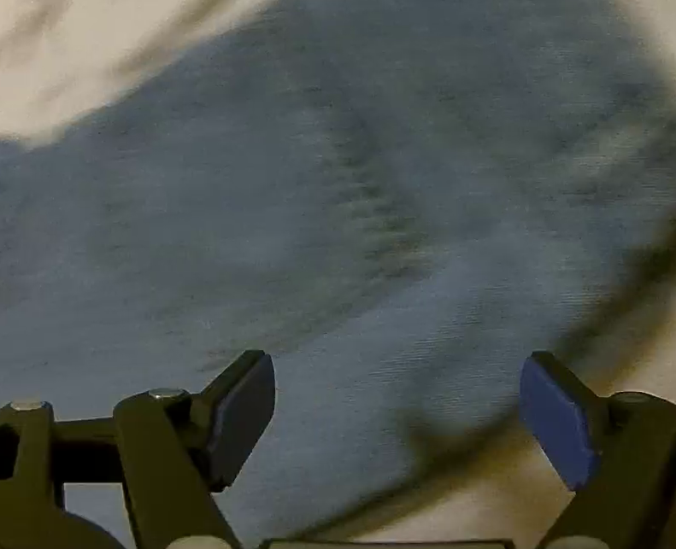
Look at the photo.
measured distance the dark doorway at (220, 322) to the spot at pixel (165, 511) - not found
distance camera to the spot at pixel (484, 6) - 211 mm
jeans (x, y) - (311, 173)
